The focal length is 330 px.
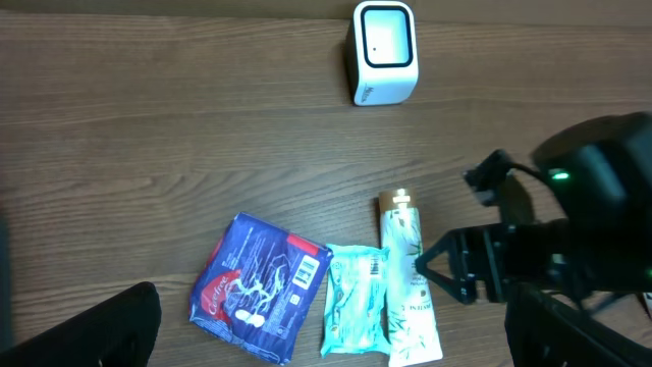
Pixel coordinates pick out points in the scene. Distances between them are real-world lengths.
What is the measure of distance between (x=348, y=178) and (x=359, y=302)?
0.164m

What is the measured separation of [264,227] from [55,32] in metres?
0.407

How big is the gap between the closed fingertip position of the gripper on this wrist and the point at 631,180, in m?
0.212

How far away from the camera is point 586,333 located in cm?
6.5

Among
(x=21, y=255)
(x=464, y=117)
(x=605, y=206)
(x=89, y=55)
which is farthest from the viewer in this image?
(x=464, y=117)

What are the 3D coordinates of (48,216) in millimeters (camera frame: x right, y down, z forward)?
(-326, 37, 382)

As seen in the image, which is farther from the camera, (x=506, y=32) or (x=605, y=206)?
(x=506, y=32)

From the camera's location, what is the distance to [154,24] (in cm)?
48.0

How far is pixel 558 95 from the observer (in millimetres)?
584

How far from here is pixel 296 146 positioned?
464 millimetres

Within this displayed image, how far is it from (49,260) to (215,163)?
8.33 inches

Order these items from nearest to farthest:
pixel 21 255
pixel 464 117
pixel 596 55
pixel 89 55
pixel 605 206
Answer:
1. pixel 605 206
2. pixel 21 255
3. pixel 89 55
4. pixel 464 117
5. pixel 596 55

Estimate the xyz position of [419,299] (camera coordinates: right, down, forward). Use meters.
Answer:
(0.108, 0.136, 0.391)

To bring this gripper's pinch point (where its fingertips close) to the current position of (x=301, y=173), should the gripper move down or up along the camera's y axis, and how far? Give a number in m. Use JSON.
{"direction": "up", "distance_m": 0.048}

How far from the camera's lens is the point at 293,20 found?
1.727ft

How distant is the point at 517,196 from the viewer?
308 mm

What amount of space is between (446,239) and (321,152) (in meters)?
0.220

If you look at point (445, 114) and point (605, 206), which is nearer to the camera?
point (605, 206)

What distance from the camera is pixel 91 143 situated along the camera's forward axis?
415mm

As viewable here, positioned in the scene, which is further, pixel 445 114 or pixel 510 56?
pixel 510 56

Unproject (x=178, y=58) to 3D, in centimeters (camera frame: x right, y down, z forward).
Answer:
(-21.4, -18.1, 47.1)

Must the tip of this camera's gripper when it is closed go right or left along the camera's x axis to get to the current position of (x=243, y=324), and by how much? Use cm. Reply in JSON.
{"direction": "left", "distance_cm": 8.3}

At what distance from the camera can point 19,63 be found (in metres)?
0.429

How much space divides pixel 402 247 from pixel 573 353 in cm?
34.5

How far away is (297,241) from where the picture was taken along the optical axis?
0.368m

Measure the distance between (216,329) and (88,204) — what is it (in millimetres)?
223

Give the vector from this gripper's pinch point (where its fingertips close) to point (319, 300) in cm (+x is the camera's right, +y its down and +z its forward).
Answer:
(-1.0, 10.9, 31.2)
